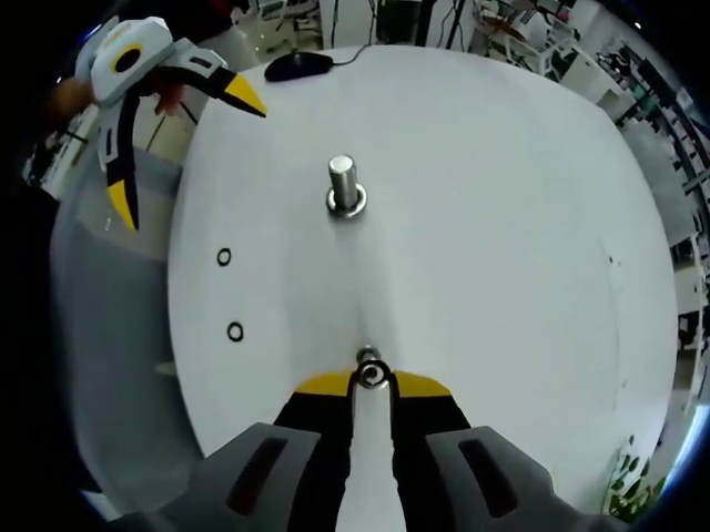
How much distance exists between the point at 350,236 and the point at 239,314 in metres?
0.125

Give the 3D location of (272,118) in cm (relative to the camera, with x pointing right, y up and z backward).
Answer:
(-12.0, 20.3, -24.7)

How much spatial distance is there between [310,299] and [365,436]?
0.430 ft

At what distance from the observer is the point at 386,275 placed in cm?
20.0

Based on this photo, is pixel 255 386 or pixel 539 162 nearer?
pixel 255 386

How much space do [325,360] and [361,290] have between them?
2.61 inches

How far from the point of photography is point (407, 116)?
0.244 metres

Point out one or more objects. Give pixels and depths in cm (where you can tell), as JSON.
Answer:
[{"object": "small washer", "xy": [372, 371], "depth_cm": 12.9}, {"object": "black mouse", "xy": [301, 67]}, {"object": "large upright bolt", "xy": [342, 184], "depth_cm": 16.3}]

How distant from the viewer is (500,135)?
0.241 metres

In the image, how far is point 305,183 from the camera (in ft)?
0.726

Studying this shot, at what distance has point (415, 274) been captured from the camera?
200mm

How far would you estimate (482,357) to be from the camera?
182 mm

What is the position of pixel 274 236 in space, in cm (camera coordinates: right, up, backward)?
(-8.3, 3.2, -20.9)

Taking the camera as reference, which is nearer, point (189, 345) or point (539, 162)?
point (189, 345)

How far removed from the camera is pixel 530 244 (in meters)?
0.206

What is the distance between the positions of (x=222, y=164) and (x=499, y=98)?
0.435 metres

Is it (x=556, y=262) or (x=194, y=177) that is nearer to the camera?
(x=556, y=262)

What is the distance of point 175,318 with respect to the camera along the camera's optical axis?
0.192m
